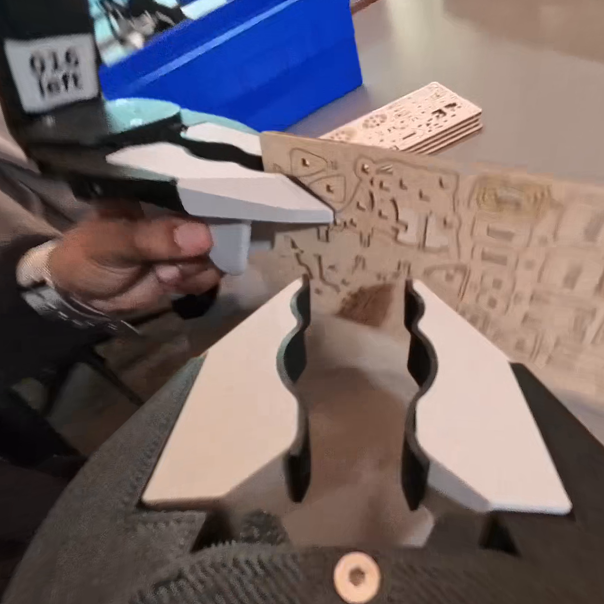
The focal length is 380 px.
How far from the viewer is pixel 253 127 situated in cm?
44.6

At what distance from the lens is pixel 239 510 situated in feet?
0.214

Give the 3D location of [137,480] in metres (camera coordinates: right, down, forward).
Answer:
(-0.027, 0.031, 0.070)

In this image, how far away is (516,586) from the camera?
1.74 inches

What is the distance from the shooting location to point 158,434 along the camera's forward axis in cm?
7.8

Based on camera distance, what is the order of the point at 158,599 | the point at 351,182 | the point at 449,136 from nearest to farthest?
1. the point at 158,599
2. the point at 351,182
3. the point at 449,136

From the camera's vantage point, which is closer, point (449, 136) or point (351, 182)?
point (351, 182)

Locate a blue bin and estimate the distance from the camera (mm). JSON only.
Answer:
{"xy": [249, 61], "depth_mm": 402}

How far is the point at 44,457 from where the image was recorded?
1.345ft

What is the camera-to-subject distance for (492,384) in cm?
7.9

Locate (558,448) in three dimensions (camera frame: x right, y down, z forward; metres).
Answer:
(0.048, 0.027, 0.064)

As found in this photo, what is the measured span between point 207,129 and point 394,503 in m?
0.206

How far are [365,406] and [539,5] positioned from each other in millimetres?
512

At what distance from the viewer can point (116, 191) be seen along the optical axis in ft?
0.590

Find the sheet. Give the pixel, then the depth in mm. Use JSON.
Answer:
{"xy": [545, 253], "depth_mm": 119}

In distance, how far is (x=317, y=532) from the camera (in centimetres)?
16.3

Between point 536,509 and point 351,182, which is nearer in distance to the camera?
point 536,509

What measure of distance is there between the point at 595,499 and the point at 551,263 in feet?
0.286

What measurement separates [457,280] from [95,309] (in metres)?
0.222
